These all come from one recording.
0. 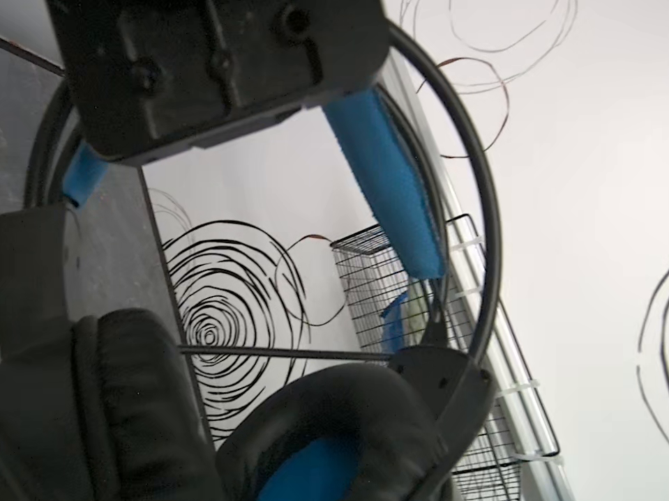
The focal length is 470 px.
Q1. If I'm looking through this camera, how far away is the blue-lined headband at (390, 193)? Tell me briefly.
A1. Around 18.4cm.

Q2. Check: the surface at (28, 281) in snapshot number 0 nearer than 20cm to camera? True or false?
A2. true

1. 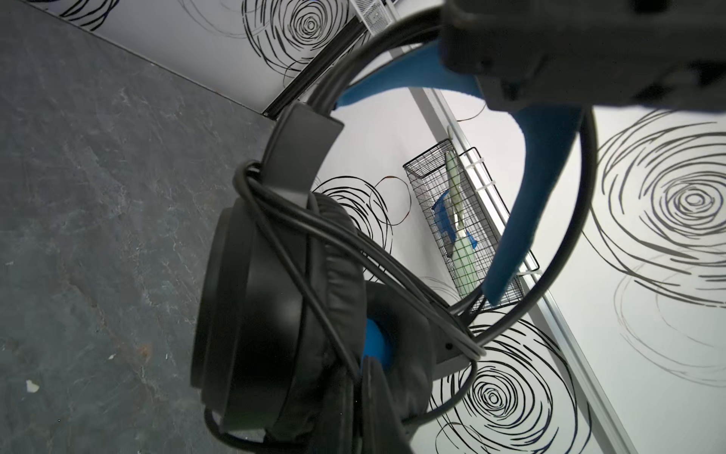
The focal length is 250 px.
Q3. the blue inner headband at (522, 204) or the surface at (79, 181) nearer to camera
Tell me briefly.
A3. Looks like the blue inner headband at (522, 204).

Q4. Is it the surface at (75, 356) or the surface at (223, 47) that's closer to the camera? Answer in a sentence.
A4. The surface at (75, 356) sits closer.

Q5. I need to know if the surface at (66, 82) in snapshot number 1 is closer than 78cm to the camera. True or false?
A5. true

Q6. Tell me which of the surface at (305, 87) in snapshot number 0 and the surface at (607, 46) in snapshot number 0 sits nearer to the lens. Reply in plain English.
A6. The surface at (305, 87) in snapshot number 0, by the look of it.

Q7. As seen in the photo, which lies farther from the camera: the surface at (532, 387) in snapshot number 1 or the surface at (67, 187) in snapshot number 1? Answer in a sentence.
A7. I think the surface at (532, 387) in snapshot number 1.

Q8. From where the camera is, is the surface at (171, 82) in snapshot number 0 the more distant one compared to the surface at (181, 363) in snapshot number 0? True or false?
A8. false

